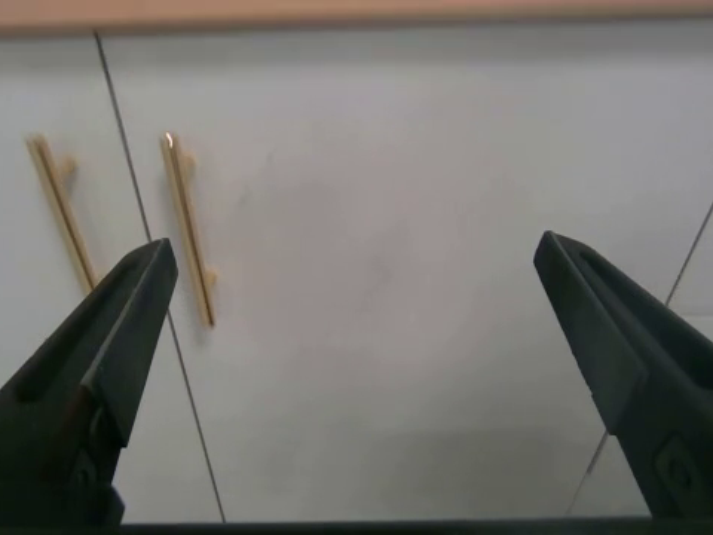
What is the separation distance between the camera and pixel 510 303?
0.351m

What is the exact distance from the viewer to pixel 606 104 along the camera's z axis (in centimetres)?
27.0

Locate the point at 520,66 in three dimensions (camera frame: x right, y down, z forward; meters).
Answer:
(0.084, -0.104, 0.254)

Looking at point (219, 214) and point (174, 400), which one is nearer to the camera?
point (219, 214)

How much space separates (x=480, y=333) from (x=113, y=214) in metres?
0.269

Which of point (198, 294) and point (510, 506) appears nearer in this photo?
point (198, 294)

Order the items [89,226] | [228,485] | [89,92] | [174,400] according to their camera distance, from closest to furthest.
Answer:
1. [89,92]
2. [89,226]
3. [174,400]
4. [228,485]

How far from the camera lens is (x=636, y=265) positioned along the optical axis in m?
0.336

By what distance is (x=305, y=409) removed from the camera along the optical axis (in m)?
0.412

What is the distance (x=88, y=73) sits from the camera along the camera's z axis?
0.792 ft

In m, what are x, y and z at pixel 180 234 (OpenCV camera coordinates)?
(-0.108, -0.021, 0.287)

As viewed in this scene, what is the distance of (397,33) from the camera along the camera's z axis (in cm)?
24.2

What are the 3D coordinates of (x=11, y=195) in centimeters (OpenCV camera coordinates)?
(-21.1, -4.4, 27.8)

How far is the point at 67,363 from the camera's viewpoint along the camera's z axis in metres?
0.080

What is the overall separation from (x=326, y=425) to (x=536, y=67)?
0.322 metres

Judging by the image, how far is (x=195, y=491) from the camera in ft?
1.592

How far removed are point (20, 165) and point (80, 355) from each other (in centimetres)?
25.1

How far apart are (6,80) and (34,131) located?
0.092 feet

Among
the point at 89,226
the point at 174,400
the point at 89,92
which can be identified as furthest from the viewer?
the point at 174,400

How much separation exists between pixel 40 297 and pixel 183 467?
227 millimetres

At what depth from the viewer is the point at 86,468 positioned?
74mm

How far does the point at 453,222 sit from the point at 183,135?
0.558 ft
